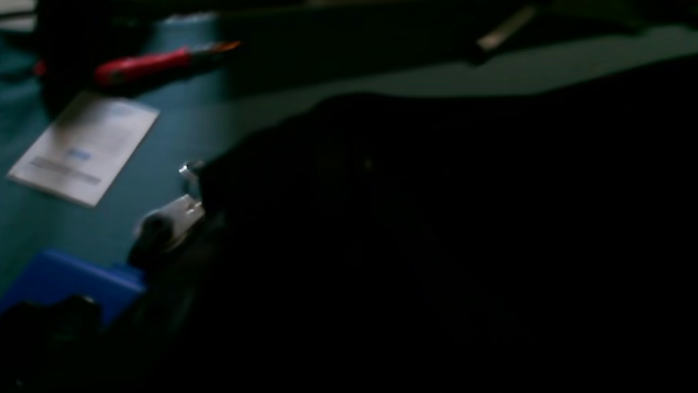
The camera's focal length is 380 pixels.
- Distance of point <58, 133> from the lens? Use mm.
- It's roughly 271 mm from the lens.
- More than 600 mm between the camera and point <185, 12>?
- no
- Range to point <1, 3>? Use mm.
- 328 mm, roughly.
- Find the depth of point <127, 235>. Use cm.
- The camera is 24.1 cm from point <127, 235>.
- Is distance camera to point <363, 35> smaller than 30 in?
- yes
